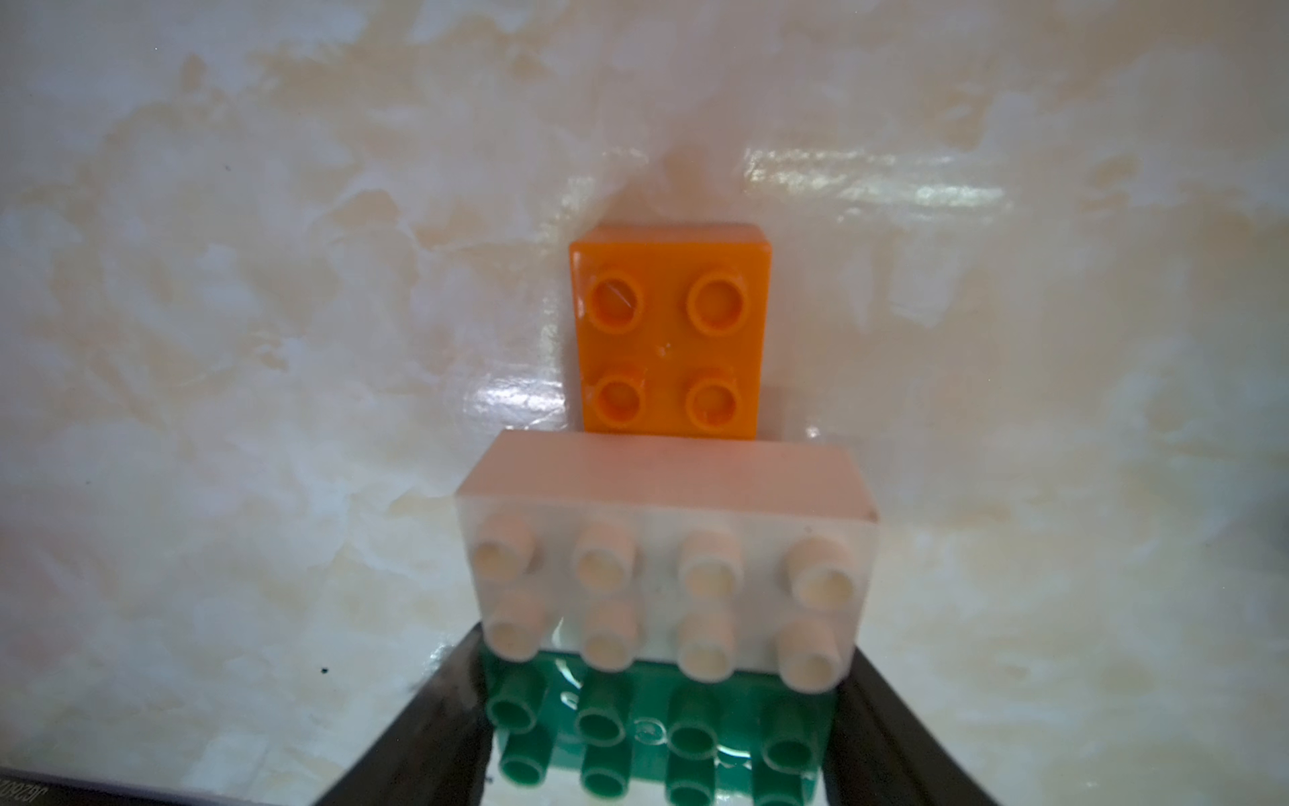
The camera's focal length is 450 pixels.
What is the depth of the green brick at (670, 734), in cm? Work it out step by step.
True size ≈ 5.2 cm
Edge pixels: (489, 716), (823, 750)
Size in the image = √((823 - 489)² + (750 - 716)²) = 336 px
Distance from the camera = focal length × true size / size in the image = 450 × 5.2 / 336 = 7.0 cm
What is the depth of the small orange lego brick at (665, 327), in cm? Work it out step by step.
True size ≈ 3.0 cm
Edge pixels: (576, 324), (763, 332)
Size in the image = √((763 - 576)² + (332 - 324)²) = 187 px
Distance from the camera = focal length × true size / size in the image = 450 × 3.0 / 187 = 7.2 cm
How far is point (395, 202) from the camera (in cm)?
8.2
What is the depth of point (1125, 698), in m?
0.120
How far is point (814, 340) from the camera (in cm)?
8.6
